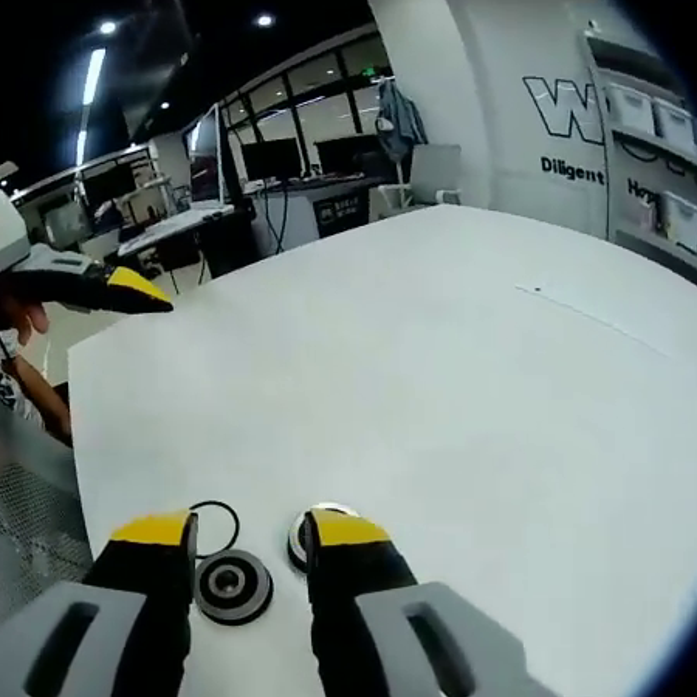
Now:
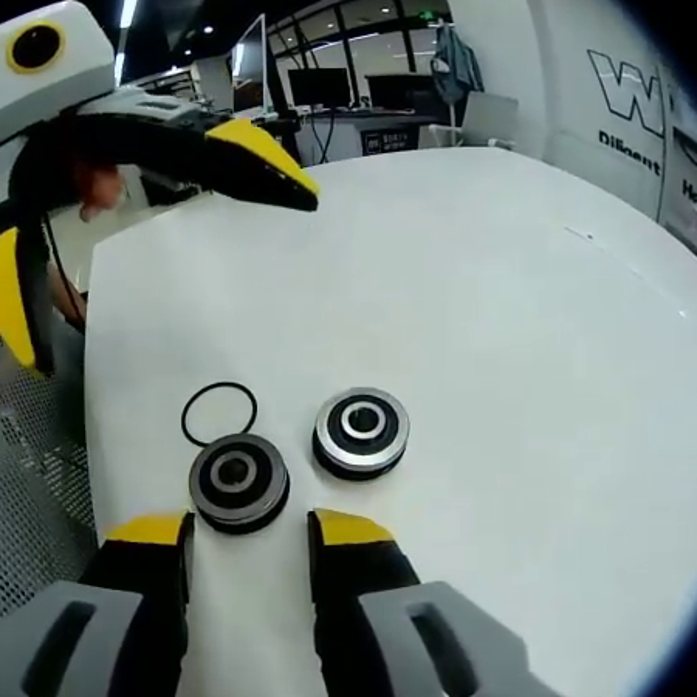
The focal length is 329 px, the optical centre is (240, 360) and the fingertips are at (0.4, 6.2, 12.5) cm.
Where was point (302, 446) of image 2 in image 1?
[279, 553]
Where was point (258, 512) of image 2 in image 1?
[250, 609]
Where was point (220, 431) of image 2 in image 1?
[212, 546]
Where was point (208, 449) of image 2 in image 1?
[204, 563]
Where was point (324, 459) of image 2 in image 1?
[298, 562]
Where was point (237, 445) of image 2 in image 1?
[227, 559]
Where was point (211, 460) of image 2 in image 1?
[207, 573]
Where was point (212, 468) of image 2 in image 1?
[210, 579]
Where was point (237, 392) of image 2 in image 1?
[221, 510]
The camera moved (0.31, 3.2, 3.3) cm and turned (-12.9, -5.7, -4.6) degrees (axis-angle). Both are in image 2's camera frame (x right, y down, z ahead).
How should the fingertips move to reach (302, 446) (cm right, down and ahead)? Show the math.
Match in image 1: (279, 553)
Lens distortion: too large to triangulate
Depth by eye ≈ 15.1 cm
Right of the camera ≈ 3.0 cm
Down from the camera ≈ 4.1 cm
From the fingertips = (right, down, depth) - fingertips = (3.0, 4.1, 15.1) - (0.4, 6.2, 12.5) = (2.6, -2.1, 2.6) cm
Would the fingertips close on that exact spot? no
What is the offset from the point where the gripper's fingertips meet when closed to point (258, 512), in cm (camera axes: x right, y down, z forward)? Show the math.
Match in image 1: (250, 609)
Lens distortion: too large to triangulate
Depth by eye ≈ 11.6 cm
Right of the camera ≈ 0.7 cm
Down from the camera ≈ 5.8 cm
From the fingertips = (right, down, depth) - fingertips = (0.7, 5.8, 11.6) - (0.4, 6.2, 12.5) = (0.3, -0.4, -0.9) cm
Would the fingertips close on that exact spot? yes
